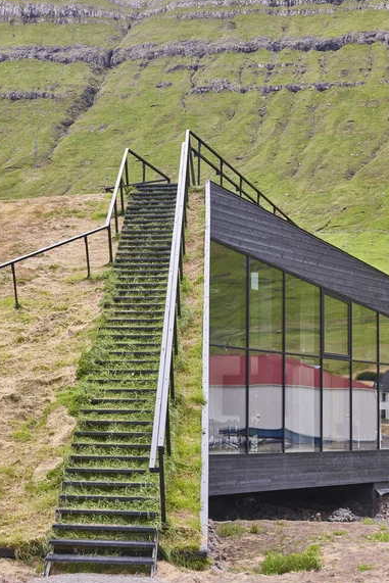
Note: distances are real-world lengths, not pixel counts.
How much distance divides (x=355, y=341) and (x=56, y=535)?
389 inches

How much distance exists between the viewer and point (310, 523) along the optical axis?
1164 centimetres

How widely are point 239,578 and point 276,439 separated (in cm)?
618

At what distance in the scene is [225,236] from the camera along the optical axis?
46.3ft

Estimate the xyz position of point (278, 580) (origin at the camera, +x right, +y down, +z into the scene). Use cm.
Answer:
(79, 274, 753)

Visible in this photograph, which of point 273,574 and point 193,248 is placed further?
point 193,248

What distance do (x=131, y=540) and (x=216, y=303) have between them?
579 cm

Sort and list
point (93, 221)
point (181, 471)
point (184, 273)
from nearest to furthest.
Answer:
point (181, 471)
point (184, 273)
point (93, 221)

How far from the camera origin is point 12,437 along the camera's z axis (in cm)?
1043

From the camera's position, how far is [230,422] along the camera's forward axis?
1310 centimetres

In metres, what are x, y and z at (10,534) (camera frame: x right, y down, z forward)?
(-1.98, 2.62, 8.55)

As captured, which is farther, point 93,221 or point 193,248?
point 93,221

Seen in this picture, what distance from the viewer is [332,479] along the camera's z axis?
50.6 feet

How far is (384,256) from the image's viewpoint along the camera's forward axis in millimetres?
71594

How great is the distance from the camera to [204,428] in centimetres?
1064

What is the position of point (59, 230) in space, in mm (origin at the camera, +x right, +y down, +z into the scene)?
(-3184, -1448, 18774)

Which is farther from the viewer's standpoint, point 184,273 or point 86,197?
point 86,197

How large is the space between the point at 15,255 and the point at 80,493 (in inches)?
352

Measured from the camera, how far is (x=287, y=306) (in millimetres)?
14800

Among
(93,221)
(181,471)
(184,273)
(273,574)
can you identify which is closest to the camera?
(273,574)

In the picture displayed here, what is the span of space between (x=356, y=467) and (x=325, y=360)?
2.39 meters

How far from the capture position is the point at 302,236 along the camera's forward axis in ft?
51.5

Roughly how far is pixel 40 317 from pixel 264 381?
408 centimetres
